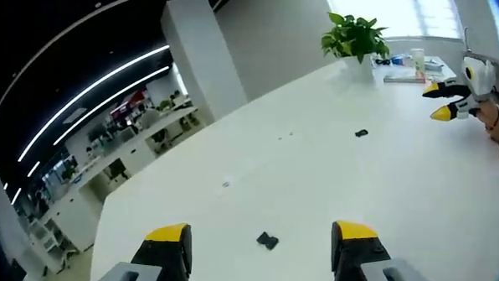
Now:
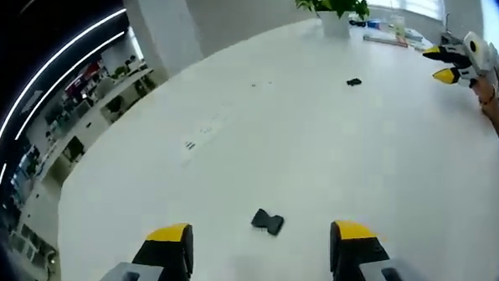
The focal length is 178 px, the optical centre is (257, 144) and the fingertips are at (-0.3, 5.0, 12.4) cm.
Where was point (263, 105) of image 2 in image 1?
[284, 153]
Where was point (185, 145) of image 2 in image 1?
[221, 184]
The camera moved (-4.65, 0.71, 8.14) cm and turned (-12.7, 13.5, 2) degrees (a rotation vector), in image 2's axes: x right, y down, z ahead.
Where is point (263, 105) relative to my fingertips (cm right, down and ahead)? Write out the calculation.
In image 1: (284, 153)
Lens distortion: small
Corrected for the turn = (284, 153) rotated by (12.7, -13.5, -2) degrees = (241, 113)
Disparity in x = 241 - 263 = -22 px
Pixels from centre = 241 - 257 = -16 px
Depth = (focal length * move right - pixels from centre * move ahead) / disparity = (178 * (-4.65) - (-16) * 8.14) / (-22) = (-827.7 - (-130.24)) / (-22) = -697.46 / (-22) = 31.7 cm
Right of the camera = (x - centre x) * depth / focal length = (263 - 257) * 31.7 / 178 = 1.1 cm
Down from the camera = (y - centre y) * depth / focal length = (105 - 144) * 31.7 / 178 = -6.9 cm
From the fingertips = (right, down, depth) - fingertips = (1.1, -6.9, 31.7) - (-0.3, 5.0, 12.4) = (1.4, -11.9, 19.3) cm
Between the fingers? no
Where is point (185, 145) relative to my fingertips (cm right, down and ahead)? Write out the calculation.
In image 1: (221, 184)
Lens distortion: small
Corrected for the turn = (221, 184) rotated by (12.7, -13.5, -2) degrees = (177, 147)
Disparity in x = 177 - 185 = -8 px, too small to triangulate
Depth by eye ~ 29.3 cm
Right of the camera ~ -12.6 cm
Down from the camera ~ 0.2 cm
From the fingertips = (right, down, depth) - fingertips = (-12.6, 0.2, 29.3) - (-0.3, 5.0, 12.4) = (-12.3, -4.8, 16.9) cm
Between the fingers? no
